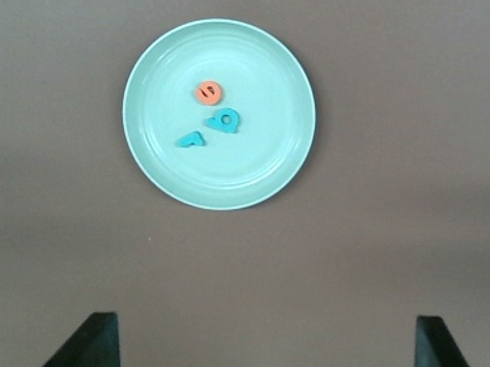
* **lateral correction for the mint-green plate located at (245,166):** Left.
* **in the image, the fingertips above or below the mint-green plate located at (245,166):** Below.
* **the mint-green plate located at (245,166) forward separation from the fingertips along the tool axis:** 0.388 metres.
